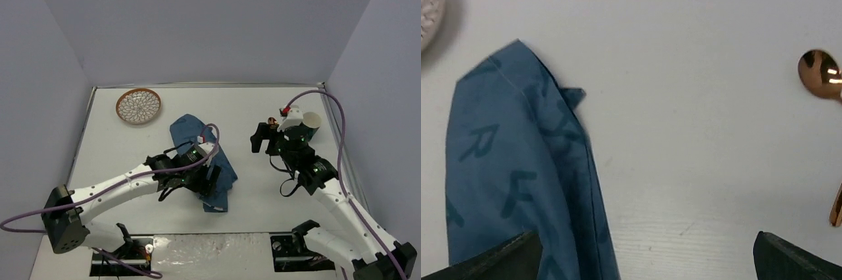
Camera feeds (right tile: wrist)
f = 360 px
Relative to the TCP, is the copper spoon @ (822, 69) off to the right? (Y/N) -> Y
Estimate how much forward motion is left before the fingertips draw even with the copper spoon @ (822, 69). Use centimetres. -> About 25 cm along the axis.
